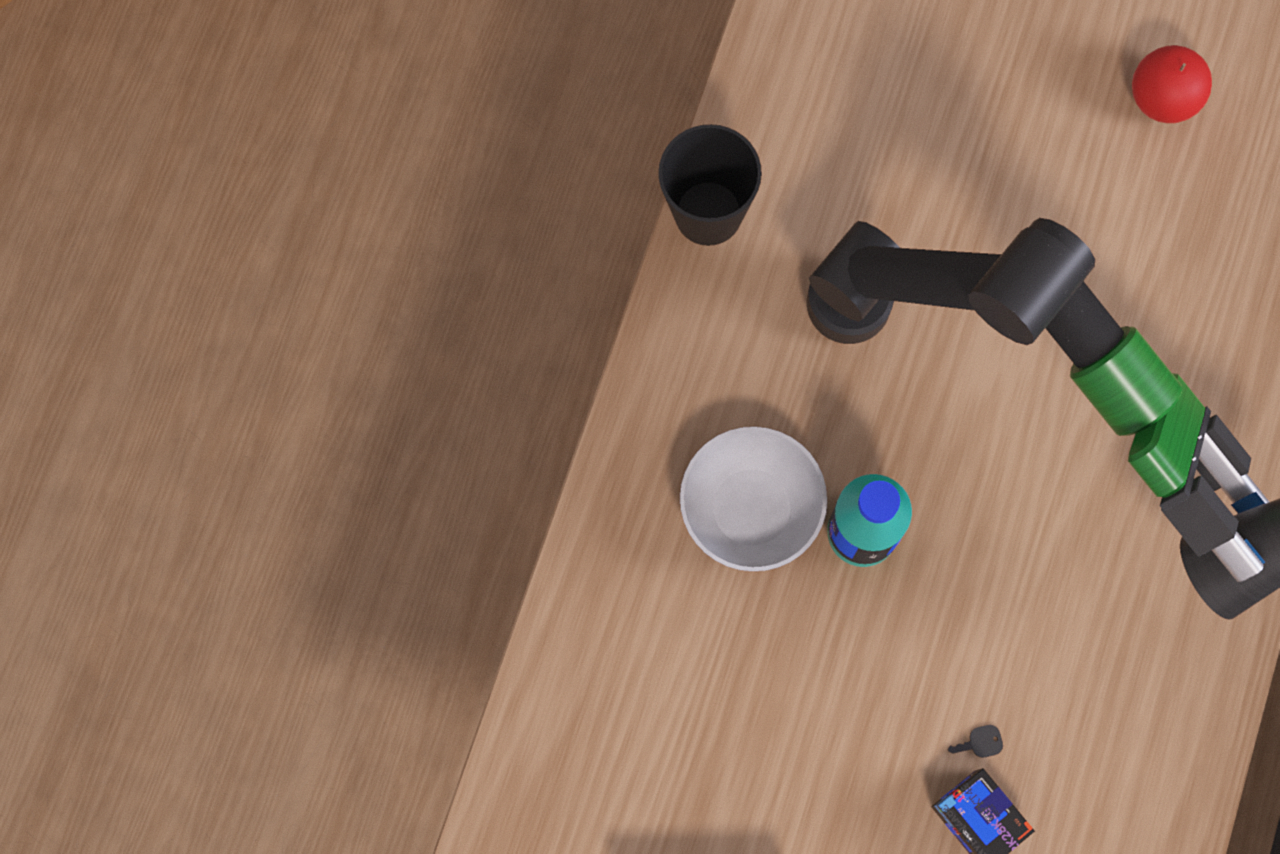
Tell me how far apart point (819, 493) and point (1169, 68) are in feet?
1.499

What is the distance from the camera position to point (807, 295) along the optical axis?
154.6cm

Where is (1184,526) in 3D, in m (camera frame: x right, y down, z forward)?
(0.378, 0.069, 1.298)

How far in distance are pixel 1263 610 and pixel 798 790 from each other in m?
0.400

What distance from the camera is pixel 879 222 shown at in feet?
5.162

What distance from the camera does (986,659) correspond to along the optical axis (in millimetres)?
1489

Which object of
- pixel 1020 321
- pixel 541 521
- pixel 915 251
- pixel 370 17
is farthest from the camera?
pixel 370 17

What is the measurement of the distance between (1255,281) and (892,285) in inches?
14.58

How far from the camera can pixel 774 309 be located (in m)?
1.558

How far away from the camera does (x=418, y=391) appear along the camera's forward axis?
2212 mm

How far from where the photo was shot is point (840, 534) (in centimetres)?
143.7

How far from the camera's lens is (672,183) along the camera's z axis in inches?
60.44

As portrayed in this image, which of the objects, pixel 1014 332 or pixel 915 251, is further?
pixel 915 251

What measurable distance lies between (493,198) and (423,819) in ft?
2.427

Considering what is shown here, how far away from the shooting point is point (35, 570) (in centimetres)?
217.4

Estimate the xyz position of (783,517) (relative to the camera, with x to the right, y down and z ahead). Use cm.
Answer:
(11.6, 7.3, 151.4)

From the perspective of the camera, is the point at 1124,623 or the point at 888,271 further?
the point at 1124,623
